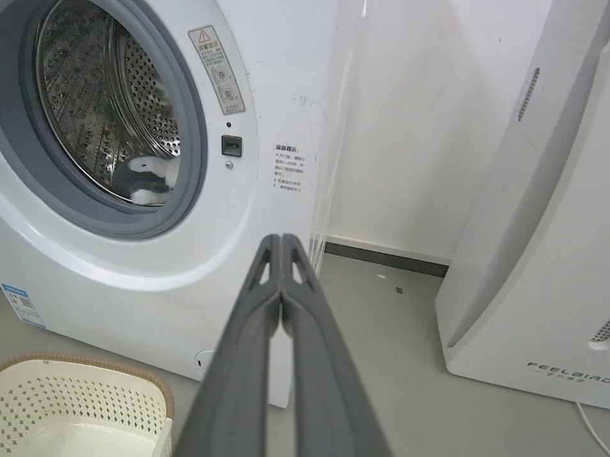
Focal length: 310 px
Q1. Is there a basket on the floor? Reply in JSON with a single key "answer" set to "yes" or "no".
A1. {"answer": "yes"}

Q2. Find the distance between point x=371, y=115 and the spot located at x=149, y=178. [mm] Reply in plain English.
A2. About 525 millimeters.

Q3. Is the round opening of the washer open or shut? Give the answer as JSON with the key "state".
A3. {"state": "open"}

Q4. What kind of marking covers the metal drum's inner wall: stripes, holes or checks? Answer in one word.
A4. Holes

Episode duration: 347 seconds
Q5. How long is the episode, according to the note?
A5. 347 seconds

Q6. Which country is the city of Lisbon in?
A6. Lisbon is in Portugal.

